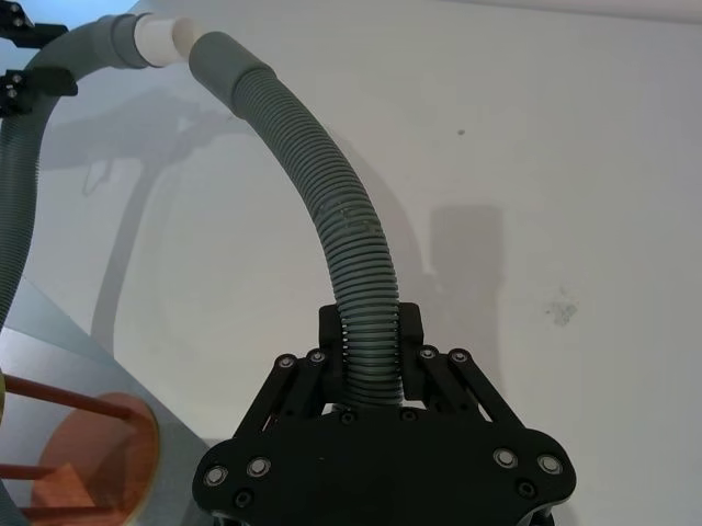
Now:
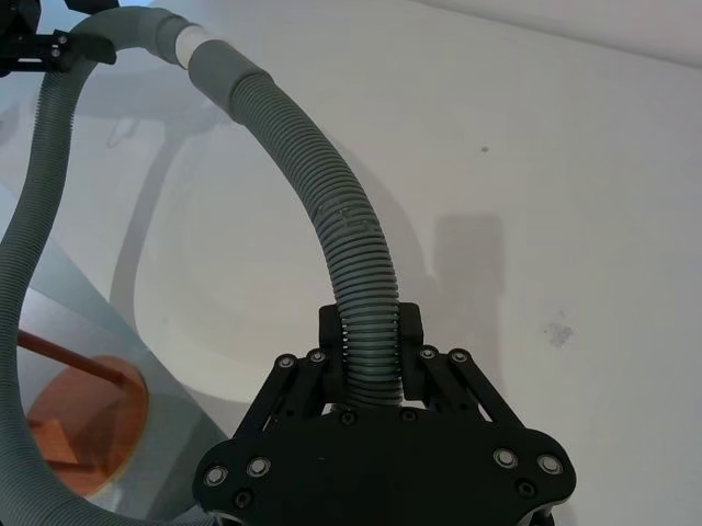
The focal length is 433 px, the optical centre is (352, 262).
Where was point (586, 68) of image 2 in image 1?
[555, 39]
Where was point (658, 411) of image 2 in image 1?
[678, 382]
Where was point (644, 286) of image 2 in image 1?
[644, 253]
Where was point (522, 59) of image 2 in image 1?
[489, 39]
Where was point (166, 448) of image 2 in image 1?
[182, 479]
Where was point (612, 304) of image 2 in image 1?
[614, 276]
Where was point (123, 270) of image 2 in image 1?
[106, 304]
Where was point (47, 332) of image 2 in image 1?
[49, 377]
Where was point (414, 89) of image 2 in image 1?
[383, 82]
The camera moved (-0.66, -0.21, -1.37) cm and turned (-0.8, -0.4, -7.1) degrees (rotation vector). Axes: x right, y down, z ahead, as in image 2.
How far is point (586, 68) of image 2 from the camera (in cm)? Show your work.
Same point in image 1: (555, 39)
Lens distortion: small
With the camera's turn undone = (555, 39) rotated by (0.8, 0.4, 7.1) degrees = (587, 58)
Disparity in y = 58 - 68 = -10 px
Pixels from centre = 58 - 262 = -204 px
Depth = (focal length · move down - pixels from centre · move ahead) / disparity = (433 · (-0.21) - (-204) · (-1.37)) / (-10) = (-90.93 - 279.48) / (-10) = -370.41 / (-10) = 37.0 cm
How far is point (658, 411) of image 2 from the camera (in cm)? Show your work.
Same point in image 1: (678, 382)
Lens distortion: small
With the camera's turn undone = (678, 382) rotated by (0.8, 0.4, 7.1) degrees = (664, 416)
Disparity in x = 664 - 658 = 6 px, too small to triangulate
Depth ≈ 23.9 cm
